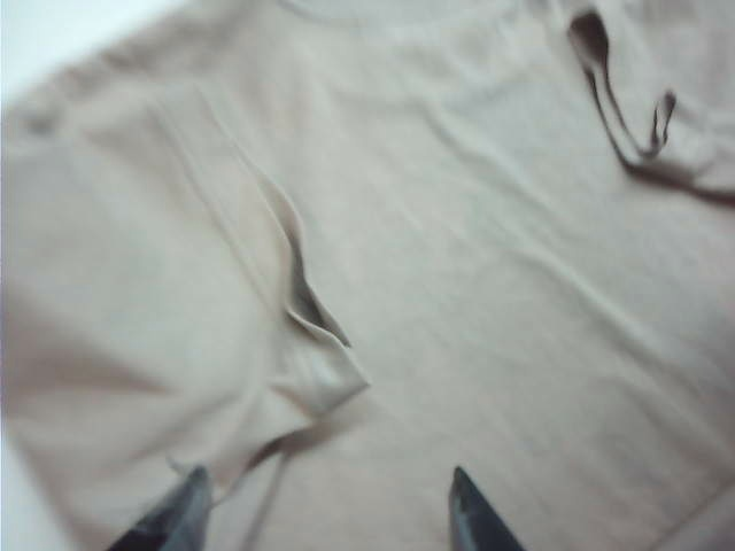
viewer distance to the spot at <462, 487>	89 mm
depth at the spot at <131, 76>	240 mm
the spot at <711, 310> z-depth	316 mm
